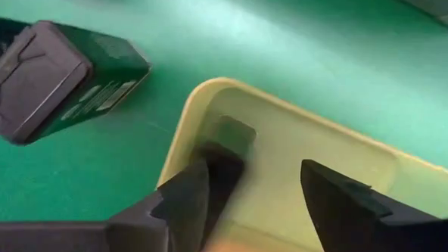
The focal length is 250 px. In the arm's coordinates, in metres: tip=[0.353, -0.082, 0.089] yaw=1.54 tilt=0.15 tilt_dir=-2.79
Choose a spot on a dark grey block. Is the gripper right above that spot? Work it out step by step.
Dark grey block: pixel (229, 144)
Spot straight below the gripper: (252, 124)
Offset right in the picture ≈ -0.018 m
Offset up in the picture ≈ -0.017 m
Picture right, in the arm's axes = (cos(yaw), sin(yaw)) = (cos(1.54), sin(1.54)) = (0.031, 1.000)
Picture up, in the arm's axes = (-sin(yaw), cos(yaw)) = (-1.000, 0.031)
Move = offset right × picture right + offset up × picture up = -0.018 × (0.031, 1.000) + (-0.017) × (-1.000, 0.031) = (0.016, -0.019) m
New position = tip + move = (0.353, -0.082) + (0.016, -0.019) = (0.369, -0.101) m
Length of the move = √(0.016² + (-0.019)²) = 0.025 m
Lined up (within 0.02 m)? 0.025 ≥ 0.02, so no
